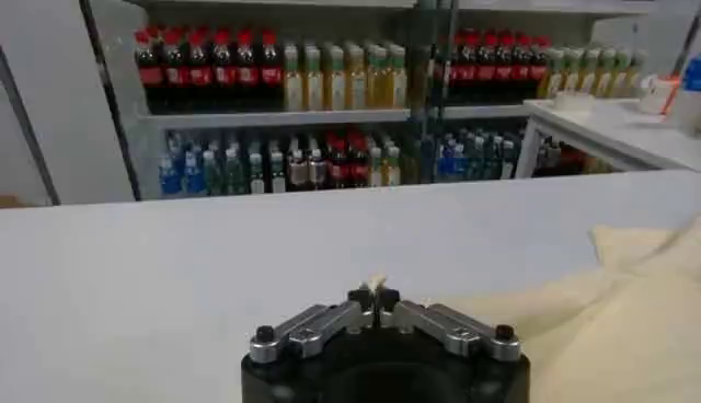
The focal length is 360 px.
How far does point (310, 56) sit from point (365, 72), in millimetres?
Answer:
approximately 190 millimetres
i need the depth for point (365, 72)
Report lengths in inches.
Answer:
approximately 48.0 inches
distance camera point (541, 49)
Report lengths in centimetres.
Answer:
approximately 131.5 centimetres
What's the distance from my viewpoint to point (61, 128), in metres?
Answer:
approximately 1.649 metres
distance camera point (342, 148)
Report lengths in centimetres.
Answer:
approximately 129.8 centimetres
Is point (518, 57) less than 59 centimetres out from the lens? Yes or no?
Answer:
no
